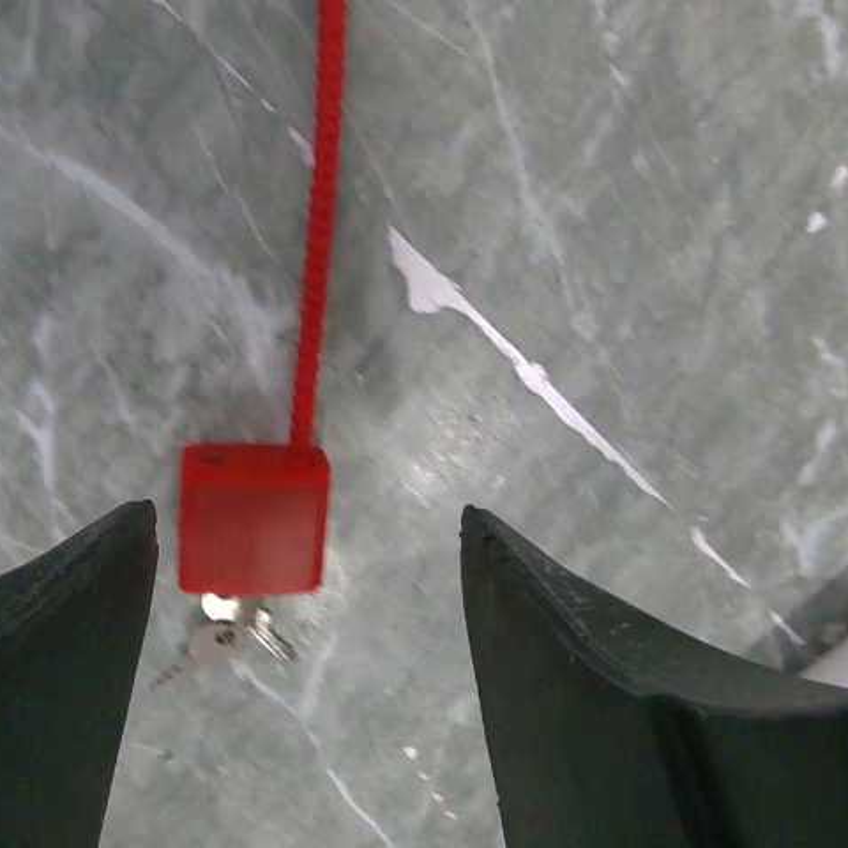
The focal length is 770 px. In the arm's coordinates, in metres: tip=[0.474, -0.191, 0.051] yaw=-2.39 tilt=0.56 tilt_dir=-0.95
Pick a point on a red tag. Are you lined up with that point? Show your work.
Red tag: at (255, 486)
Where the gripper would land: (304, 482)
Gap right in the picture ≈ -0.010 m
Gap up in the picture ≈ 0.000 m
Picture right, in the arm's axes = (cos(yaw), sin(yaw)) = (cos(-2.39), sin(-2.39)) = (-0.731, -0.683)
Picture up, in the arm's axes = (-sin(yaw), cos(yaw)) = (0.683, -0.731)
Move = gap right × picture right + gap up × picture up = -0.010 × (-0.731, -0.683) + 0.000 × (0.683, -0.731) = (0.007, 0.007) m
New position = tip + move = (0.474, -0.191) + (0.007, 0.007) = (0.481, -0.184) m
Length of the move = √(0.007² + 0.007²) = 0.010 m
Lined up (within 0.02 m)? 0.010 < 0.02, so yes
